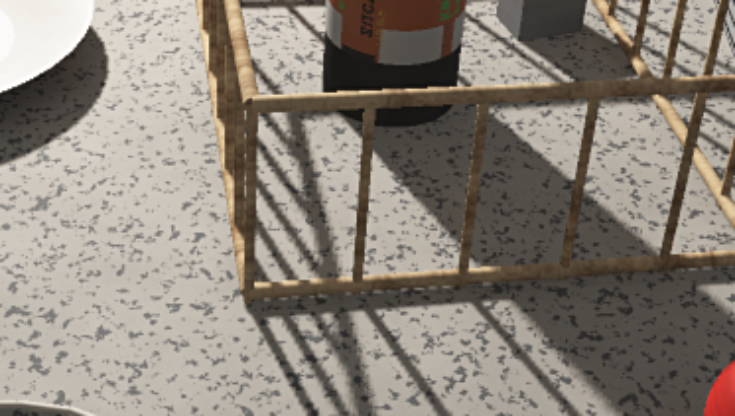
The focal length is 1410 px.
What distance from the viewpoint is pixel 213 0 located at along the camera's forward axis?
29.88 inches

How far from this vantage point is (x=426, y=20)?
731 millimetres

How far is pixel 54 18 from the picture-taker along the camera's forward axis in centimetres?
81.2

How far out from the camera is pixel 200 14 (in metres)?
0.84

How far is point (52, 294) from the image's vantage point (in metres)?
0.64

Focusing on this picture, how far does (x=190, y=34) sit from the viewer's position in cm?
83.3

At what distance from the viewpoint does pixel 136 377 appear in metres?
0.60

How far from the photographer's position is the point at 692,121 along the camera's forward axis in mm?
629
